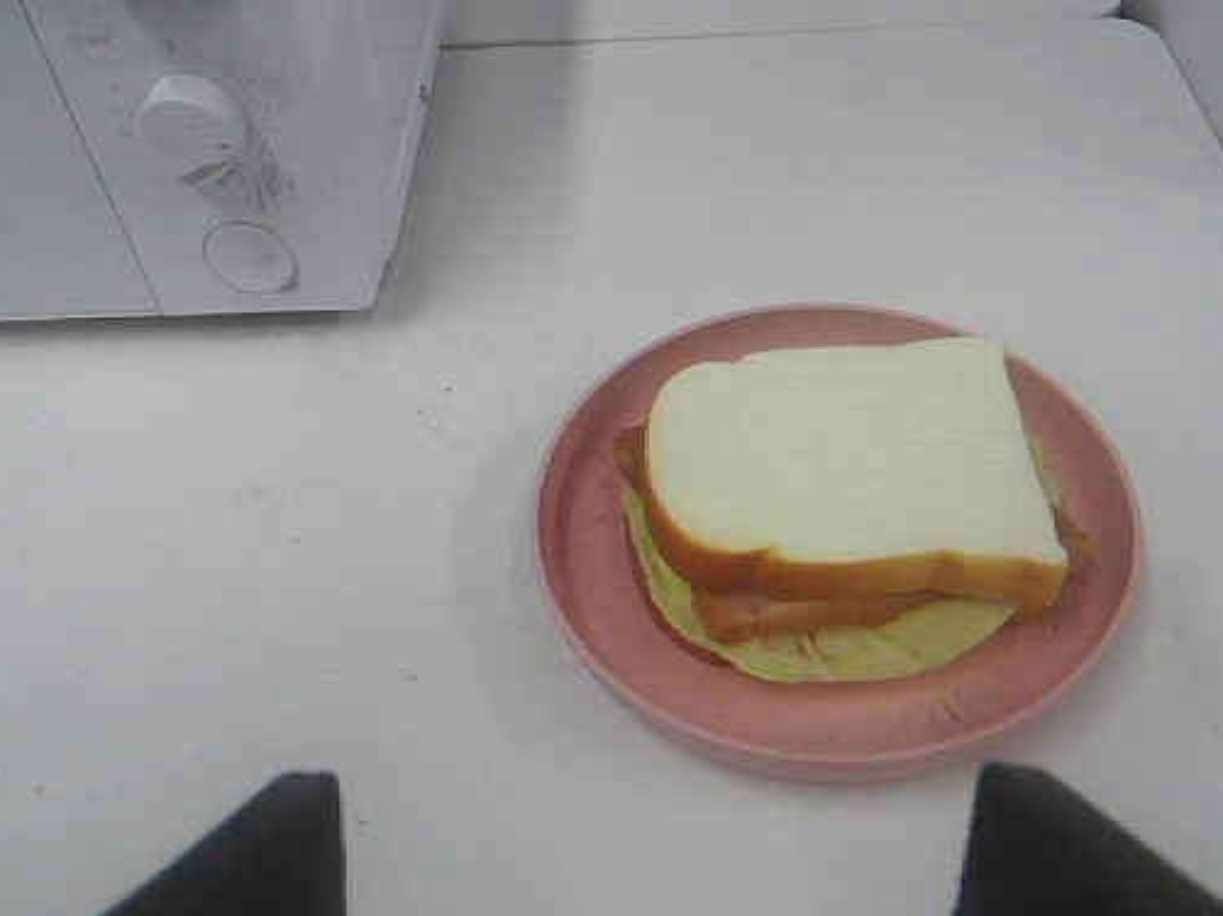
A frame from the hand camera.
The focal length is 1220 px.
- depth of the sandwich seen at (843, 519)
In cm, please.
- Approx. 39.1 centimetres.
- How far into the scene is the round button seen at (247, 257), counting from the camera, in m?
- Approx. 0.502 metres.
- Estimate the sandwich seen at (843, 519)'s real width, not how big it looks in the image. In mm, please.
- Approx. 137 millimetres.
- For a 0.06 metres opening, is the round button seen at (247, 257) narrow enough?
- Yes.
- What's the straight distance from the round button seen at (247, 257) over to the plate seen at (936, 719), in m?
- Approx. 0.328 metres.
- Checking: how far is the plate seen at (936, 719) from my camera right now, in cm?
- Approx. 39.2 centimetres.
